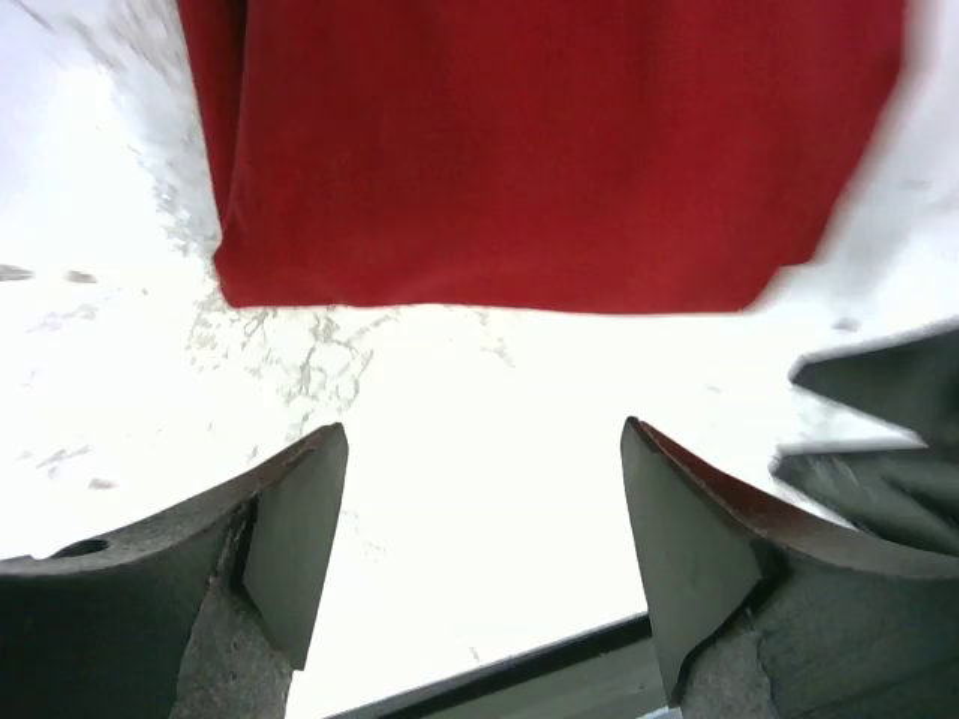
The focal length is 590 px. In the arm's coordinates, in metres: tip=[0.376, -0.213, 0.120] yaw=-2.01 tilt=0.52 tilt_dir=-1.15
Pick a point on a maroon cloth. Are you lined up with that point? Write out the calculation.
Maroon cloth: pixel (574, 156)
Going straight down, the gripper lands at: (398, 300)
Gap right in the image: about 0.063 m
Gap up in the image: about 0.053 m
Image right, in the arm's axes = (cos(yaw), sin(yaw)) = (cos(-2.01), sin(-2.01)) = (-0.425, -0.905)
Image up, in the arm's axes = (-sin(yaw), cos(yaw)) = (0.905, -0.425)
Move = gap right * image right + gap up * image up = 0.063 * (-0.425, -0.905) + 0.053 * (0.905, -0.425) = (0.021, -0.080) m
Goal = tip + move = (0.376, -0.213) + (0.021, -0.080) = (0.397, -0.293) m
Distance to move = sqrt(0.021^2 + (-0.080)^2) = 0.083 m
Lined up (within 0.02 m)? 0.083 >= 0.02, so no
